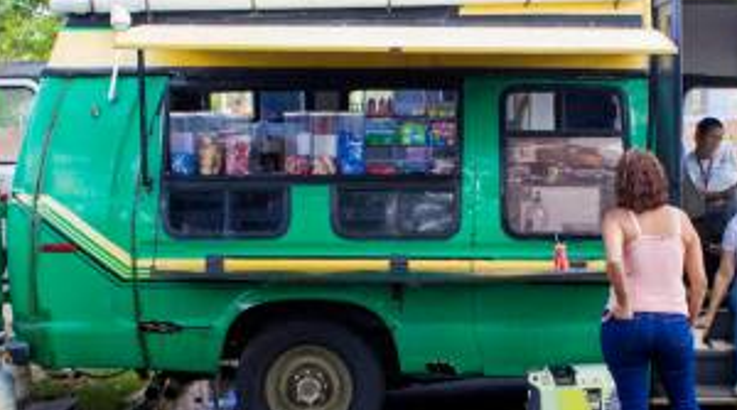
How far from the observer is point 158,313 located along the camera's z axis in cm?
807

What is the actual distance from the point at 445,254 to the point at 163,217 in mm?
1610

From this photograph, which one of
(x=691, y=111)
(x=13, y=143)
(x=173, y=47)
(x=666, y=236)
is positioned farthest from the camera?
(x=13, y=143)

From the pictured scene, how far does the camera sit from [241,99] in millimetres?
8108

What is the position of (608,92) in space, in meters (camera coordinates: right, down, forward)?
(1.36, -0.65, 7.88)

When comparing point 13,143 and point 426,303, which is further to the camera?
point 13,143

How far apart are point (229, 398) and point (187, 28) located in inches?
128

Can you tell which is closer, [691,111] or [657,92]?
[657,92]

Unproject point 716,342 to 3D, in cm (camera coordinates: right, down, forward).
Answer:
(208, 83, 822)

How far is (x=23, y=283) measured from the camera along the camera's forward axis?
8.15 m

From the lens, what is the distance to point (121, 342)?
8.10m

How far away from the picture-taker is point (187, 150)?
26.6ft

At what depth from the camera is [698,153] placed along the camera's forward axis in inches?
359

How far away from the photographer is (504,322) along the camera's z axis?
26.1 feet

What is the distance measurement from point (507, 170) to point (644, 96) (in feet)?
2.94

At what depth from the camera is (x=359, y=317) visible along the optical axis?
8140mm

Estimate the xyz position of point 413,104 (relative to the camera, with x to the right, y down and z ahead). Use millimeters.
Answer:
(260, -574, 7975)

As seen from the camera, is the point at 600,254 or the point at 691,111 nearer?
the point at 600,254

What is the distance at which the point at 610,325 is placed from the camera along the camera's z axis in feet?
20.6

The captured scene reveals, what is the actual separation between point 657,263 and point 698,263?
0.29 metres

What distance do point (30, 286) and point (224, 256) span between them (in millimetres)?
1131

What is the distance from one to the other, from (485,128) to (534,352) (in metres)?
1.32

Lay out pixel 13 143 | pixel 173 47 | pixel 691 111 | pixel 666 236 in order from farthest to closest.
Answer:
1. pixel 13 143
2. pixel 691 111
3. pixel 173 47
4. pixel 666 236
